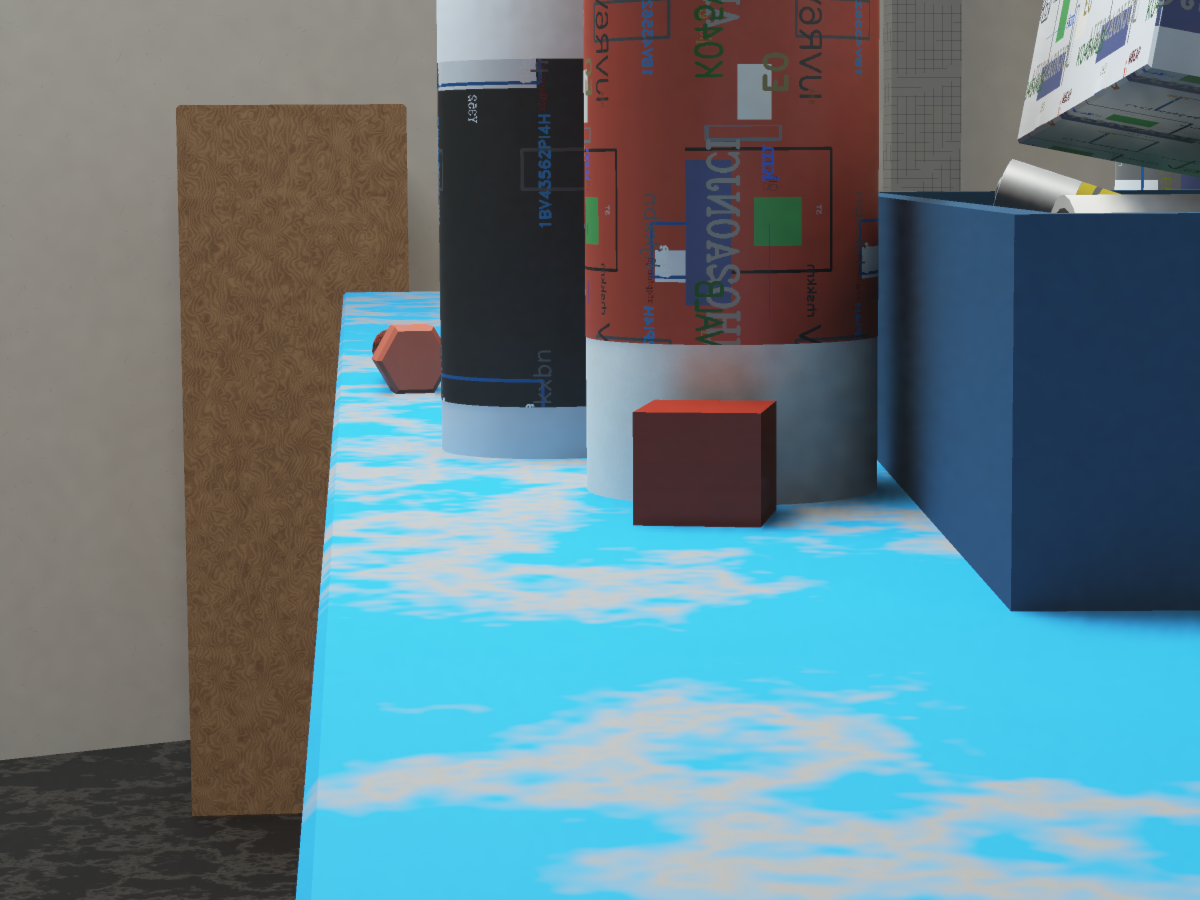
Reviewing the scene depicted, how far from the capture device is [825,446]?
68.5cm

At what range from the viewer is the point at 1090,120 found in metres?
0.652

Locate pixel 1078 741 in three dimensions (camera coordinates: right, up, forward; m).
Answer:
(0.070, -0.043, 0.402)

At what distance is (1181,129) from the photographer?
0.639m

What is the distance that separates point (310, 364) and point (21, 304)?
600 mm

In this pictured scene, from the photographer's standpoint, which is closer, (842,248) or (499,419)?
(842,248)

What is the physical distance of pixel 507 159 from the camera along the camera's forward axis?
2.564ft

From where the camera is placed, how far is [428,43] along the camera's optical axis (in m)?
4.237

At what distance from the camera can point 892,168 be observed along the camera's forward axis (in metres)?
4.020

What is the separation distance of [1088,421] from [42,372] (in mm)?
3606

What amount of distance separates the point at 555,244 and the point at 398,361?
0.240m

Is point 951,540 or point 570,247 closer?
point 951,540

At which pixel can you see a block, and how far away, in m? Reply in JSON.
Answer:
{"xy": [704, 463], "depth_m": 0.639}

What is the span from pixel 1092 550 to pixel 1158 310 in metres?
0.047

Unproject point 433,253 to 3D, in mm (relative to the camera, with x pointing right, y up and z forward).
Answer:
(-260, 307, 4273)

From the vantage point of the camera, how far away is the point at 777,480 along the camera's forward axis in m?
0.680

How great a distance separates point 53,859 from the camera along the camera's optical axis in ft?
11.311

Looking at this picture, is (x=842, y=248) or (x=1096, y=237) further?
(x=842, y=248)
